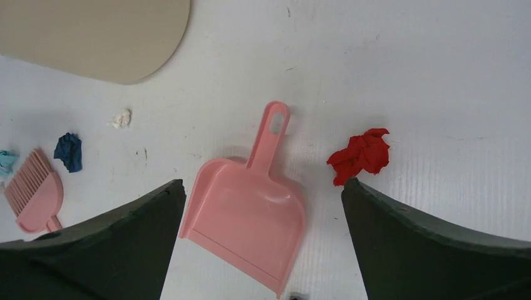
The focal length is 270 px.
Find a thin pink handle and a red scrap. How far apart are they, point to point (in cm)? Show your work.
Thin pink handle: pixel (268, 140), depth ≈ 28.2 cm
Red scrap: pixel (366, 152), depth ≈ 25.9 cm
Gap across the image ≈ 9.5 cm
Depth gap = 28.2 - 25.9 = 2.3 cm
Straight-line distance = sqrt(gap across the image^2 + depth gap^2) = sqrt(9.5^2 + 2.3^2) = 9.8 cm
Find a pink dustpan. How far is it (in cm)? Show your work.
Location: (244, 222)
Opposite edges: (199, 171), (304, 209)
Size in pixels = sqrt((304 - 199)^2 + (209 - 171)^2) = 112 px
Actual size ≈ 12.9 cm
Distance from the camera = focal length * actual size / size in pixels = 270 * 12.9 / 112 = 31.1 cm
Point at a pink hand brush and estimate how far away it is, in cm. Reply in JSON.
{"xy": [34, 190], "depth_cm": 44.9}
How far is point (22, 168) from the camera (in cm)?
46.0
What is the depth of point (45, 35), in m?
0.243
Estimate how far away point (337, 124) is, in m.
0.292
